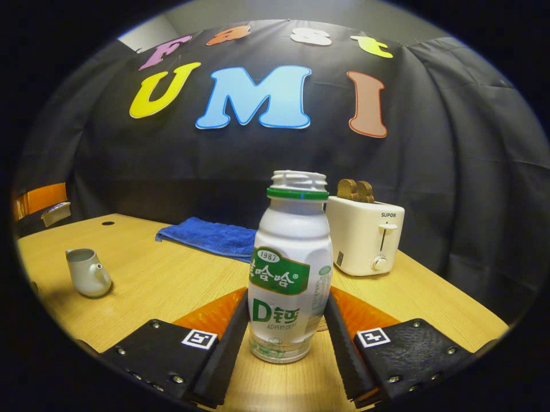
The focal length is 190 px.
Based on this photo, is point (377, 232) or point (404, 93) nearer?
point (377, 232)

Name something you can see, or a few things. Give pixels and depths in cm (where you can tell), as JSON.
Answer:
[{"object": "pale teapot", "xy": [86, 279]}, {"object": "white toaster", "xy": [366, 240], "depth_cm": 26.2}, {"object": "folded blue towel", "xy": [206, 236], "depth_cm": 38.6}, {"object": "lid", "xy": [55, 212]}, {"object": "white water bottle", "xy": [290, 268]}]

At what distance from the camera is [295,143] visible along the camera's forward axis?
0.43 m

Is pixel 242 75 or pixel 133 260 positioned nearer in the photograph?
pixel 133 260

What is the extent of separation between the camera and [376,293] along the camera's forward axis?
0.23m

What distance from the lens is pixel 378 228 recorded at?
0.843 feet

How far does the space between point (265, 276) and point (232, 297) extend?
47mm

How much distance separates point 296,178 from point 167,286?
0.26 m

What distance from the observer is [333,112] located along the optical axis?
16.62 inches

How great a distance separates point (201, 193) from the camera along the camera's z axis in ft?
1.57

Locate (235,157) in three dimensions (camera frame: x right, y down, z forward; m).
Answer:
(-0.103, -0.142, 0.447)

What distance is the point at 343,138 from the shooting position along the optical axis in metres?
0.44

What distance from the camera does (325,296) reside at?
0.10 m

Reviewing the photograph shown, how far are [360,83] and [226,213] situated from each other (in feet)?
2.01

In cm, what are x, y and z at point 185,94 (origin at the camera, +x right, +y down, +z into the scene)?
(-28.9, -39.9, 42.4)

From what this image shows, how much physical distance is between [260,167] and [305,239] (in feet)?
1.27

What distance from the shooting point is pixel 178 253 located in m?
0.34

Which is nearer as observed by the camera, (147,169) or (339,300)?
(339,300)
